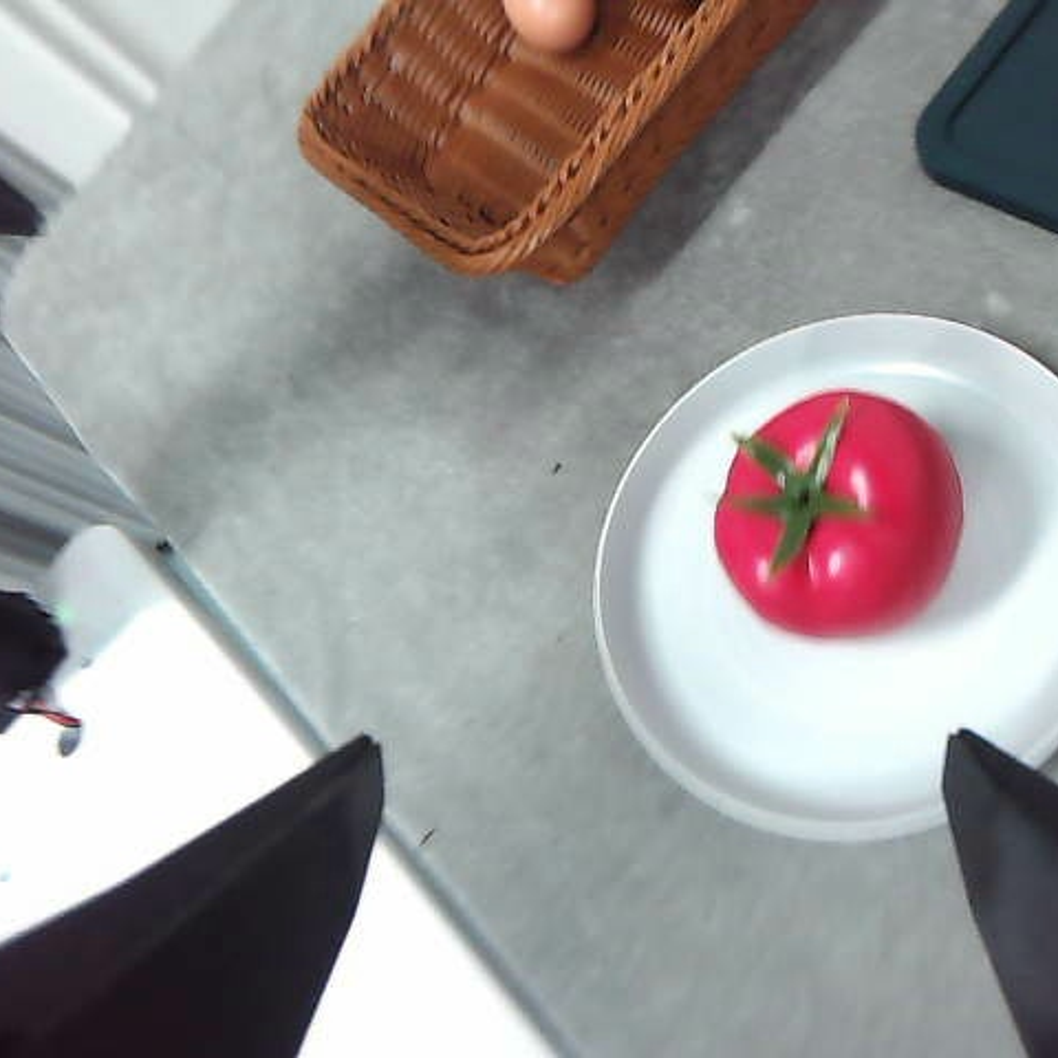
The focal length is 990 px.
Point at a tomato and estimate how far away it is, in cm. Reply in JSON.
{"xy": [849, 556], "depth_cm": 30.1}
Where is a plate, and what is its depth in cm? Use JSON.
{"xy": [805, 737], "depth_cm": 33.9}
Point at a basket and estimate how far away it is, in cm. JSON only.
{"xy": [505, 155], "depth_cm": 51.0}
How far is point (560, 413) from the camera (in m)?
0.442
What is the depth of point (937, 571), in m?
0.309
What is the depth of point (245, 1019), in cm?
9.0
